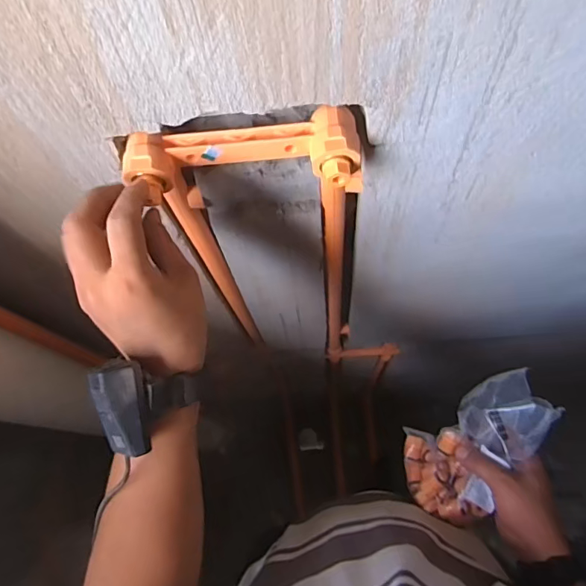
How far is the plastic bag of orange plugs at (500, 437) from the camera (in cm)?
56.5
